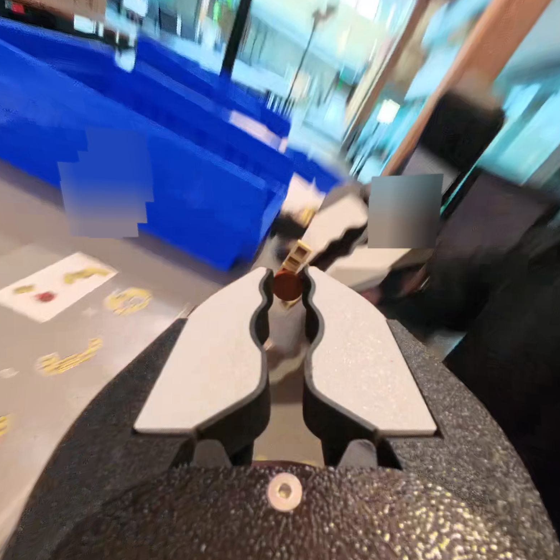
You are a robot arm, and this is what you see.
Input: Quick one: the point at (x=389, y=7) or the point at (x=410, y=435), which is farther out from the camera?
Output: the point at (x=389, y=7)
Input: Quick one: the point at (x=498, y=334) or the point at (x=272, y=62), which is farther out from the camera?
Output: the point at (x=272, y=62)
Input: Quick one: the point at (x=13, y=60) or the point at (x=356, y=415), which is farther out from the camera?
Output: the point at (x=13, y=60)
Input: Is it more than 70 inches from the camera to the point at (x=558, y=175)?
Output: yep
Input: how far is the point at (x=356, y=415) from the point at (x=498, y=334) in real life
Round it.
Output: around 12 inches
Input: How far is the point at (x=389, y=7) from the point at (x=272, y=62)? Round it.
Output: around 81 inches
